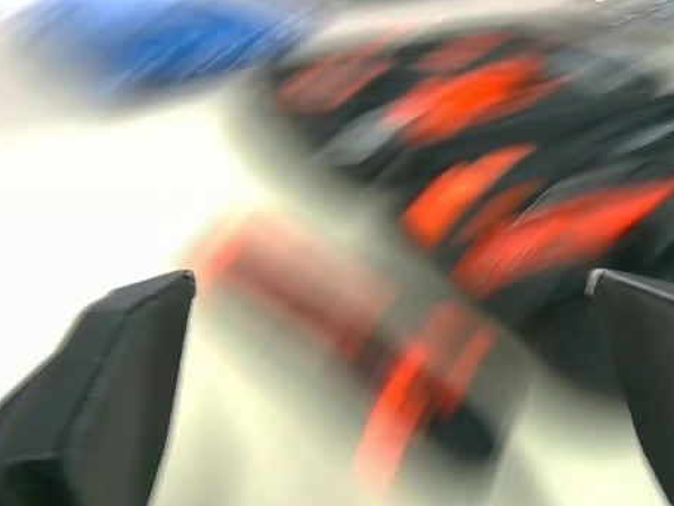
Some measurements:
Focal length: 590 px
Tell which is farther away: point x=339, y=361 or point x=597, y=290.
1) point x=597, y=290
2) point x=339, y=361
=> 2)
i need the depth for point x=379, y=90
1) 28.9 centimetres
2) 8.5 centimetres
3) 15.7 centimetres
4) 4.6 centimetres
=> 1)
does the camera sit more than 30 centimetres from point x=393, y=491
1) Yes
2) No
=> 2)
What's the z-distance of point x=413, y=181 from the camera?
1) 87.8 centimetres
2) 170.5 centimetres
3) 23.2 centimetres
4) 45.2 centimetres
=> 3)
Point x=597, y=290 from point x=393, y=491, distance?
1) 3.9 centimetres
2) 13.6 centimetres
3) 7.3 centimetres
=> 3)
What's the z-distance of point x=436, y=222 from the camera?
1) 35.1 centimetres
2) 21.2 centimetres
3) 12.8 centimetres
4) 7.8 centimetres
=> 2)
